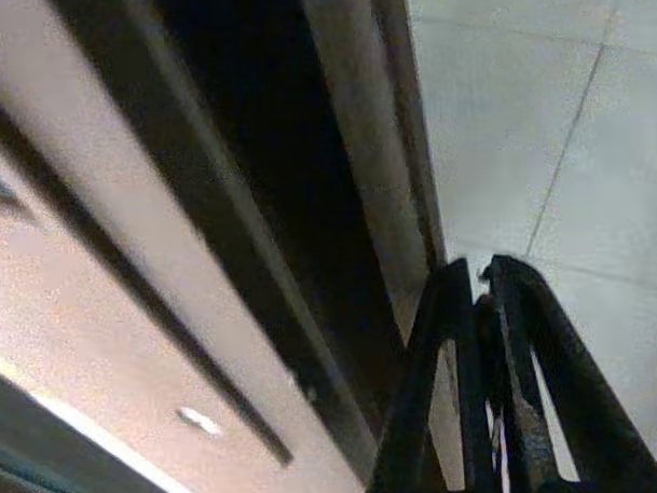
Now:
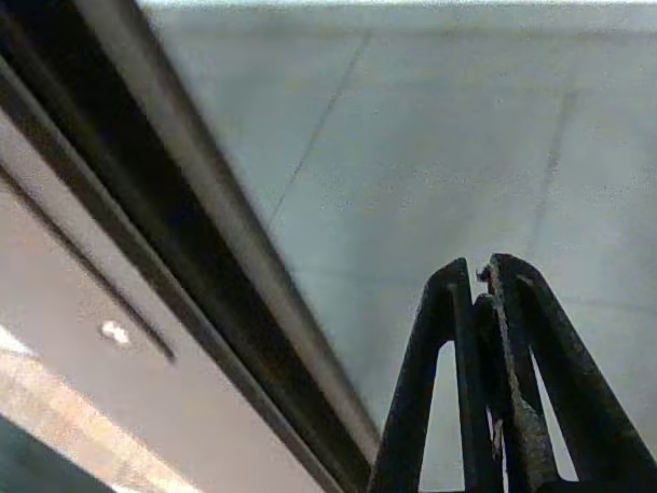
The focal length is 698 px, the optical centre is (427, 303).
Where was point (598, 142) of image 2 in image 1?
[624, 105]
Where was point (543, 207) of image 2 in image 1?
[559, 168]
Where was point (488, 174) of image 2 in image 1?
[504, 126]
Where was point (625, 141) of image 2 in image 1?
[652, 106]
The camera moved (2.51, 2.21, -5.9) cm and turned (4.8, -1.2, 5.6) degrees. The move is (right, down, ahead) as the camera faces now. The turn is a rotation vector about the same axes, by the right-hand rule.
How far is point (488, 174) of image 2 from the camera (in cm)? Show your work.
In image 1: (504, 126)
Lens distortion: small
Without the rotation = (504, 126) rotated by (-4.8, 1.2, -5.6) degrees = (503, 179)
Shift in x = 503 - 488 = 15 px
Pixels from centre = 503 - 427 = 76 px
Depth = (focal length × move right - pixels from centre × move ahead) / shift = (698 × 2.51 - 76 × (-5.9)) / 15 = (1751.98 - (-448.4)) / 15 = 2200.38 / 15 = 146.7 cm
